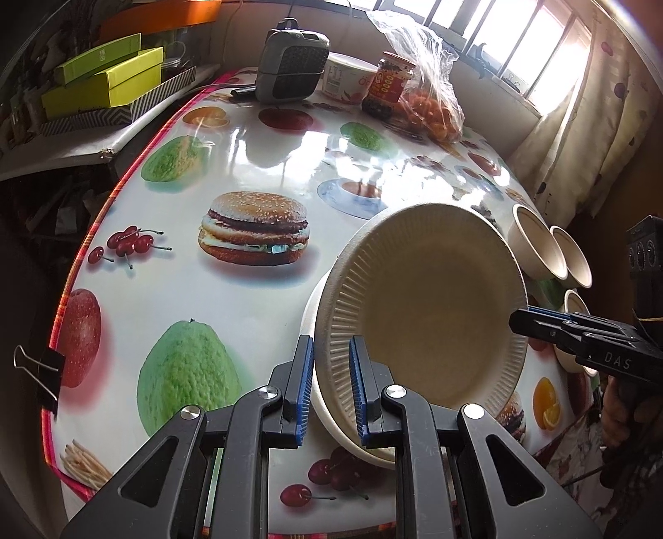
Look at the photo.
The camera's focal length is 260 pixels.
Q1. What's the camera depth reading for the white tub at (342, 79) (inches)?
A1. 14.5 in

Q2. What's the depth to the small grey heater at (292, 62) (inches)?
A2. 10.7 in

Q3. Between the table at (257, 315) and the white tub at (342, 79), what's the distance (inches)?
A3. 17.7 in

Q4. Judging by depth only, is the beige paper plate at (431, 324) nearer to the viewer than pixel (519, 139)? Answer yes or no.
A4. yes

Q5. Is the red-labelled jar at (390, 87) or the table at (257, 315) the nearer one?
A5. the table

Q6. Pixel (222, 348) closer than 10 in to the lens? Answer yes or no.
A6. yes

